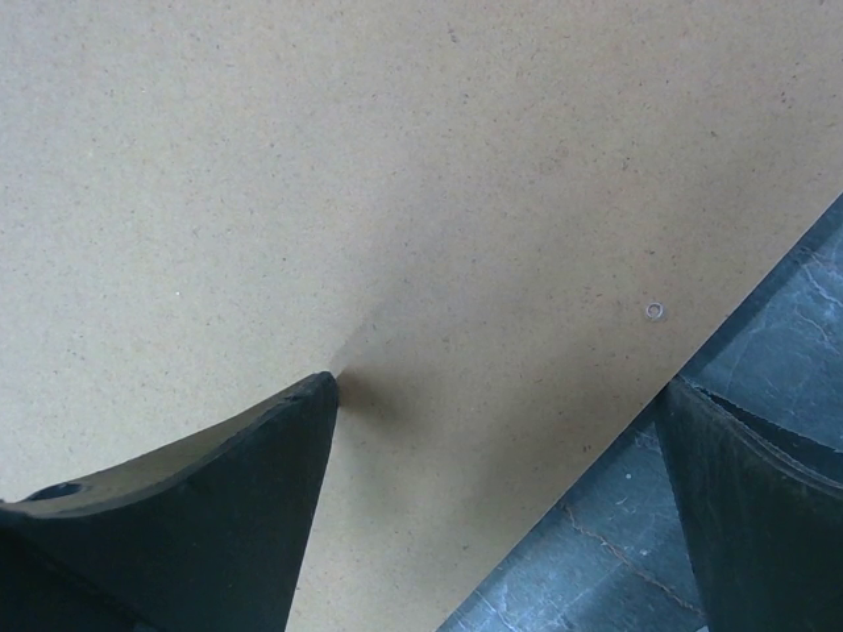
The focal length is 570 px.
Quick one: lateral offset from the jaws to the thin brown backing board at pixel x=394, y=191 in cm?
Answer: Left: 2.7 cm
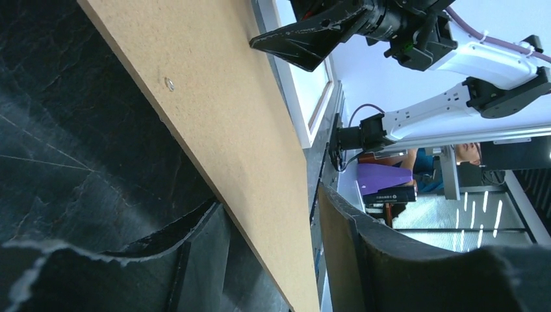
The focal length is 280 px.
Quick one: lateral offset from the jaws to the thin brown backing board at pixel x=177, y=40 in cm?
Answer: Left: 5.5 cm
